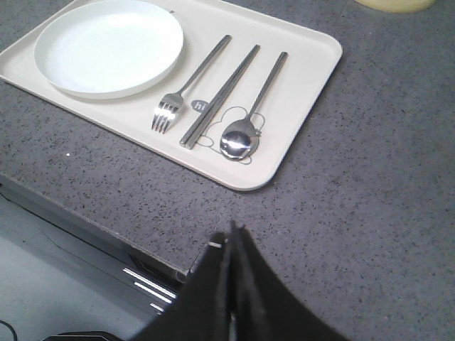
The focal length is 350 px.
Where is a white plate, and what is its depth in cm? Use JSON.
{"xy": [108, 49], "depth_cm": 45.6}
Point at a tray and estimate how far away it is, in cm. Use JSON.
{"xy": [206, 20], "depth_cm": 49.3}
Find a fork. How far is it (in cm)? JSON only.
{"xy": [166, 110], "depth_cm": 38.6}
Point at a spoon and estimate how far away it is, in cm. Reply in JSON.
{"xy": [239, 142], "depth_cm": 37.4}
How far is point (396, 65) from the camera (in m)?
0.445
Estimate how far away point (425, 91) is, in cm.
42.0
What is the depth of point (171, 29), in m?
0.465
